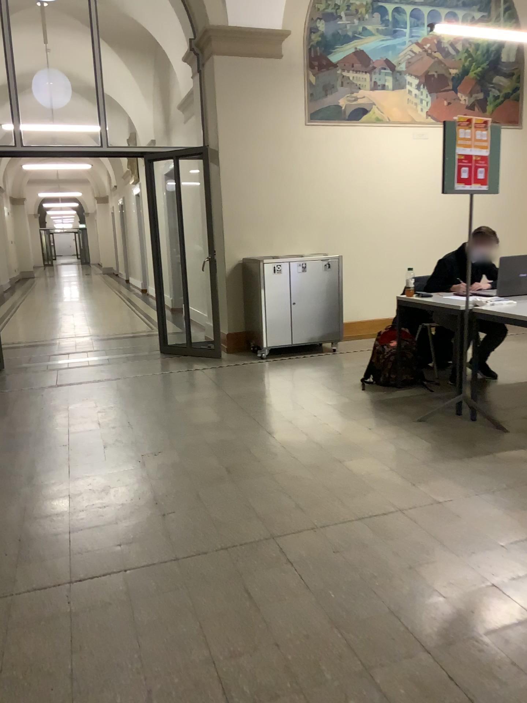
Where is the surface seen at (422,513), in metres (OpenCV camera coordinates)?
(0.70, 0.74, 2.53)

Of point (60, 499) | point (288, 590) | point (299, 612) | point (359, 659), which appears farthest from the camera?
point (60, 499)

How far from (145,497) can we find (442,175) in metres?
2.48

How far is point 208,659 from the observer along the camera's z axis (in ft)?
5.66

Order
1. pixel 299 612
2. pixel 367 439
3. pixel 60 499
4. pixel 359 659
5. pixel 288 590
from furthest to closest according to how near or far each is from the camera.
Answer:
pixel 367 439 > pixel 60 499 > pixel 288 590 > pixel 299 612 > pixel 359 659

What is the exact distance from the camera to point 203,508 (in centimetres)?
268

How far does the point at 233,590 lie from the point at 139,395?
273cm

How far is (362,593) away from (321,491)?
82 cm

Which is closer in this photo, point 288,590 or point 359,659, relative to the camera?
point 359,659

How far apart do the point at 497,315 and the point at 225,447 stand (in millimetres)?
1856

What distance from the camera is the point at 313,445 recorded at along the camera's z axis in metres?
3.42

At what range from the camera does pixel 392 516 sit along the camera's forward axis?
2520 mm

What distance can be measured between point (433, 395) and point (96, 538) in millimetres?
2724

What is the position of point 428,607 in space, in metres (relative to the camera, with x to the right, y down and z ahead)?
(0.54, 0.86, 1.90)

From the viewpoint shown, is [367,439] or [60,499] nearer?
[60,499]

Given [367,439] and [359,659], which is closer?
[359,659]

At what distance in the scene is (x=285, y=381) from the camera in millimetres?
4895

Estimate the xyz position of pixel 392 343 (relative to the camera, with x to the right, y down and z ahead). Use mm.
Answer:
(1030, -4, 4609)

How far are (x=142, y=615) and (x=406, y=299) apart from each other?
3325 millimetres

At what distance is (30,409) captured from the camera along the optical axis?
14.4 feet

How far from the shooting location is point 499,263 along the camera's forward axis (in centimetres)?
459

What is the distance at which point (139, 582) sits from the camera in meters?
2.12

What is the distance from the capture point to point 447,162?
345 cm
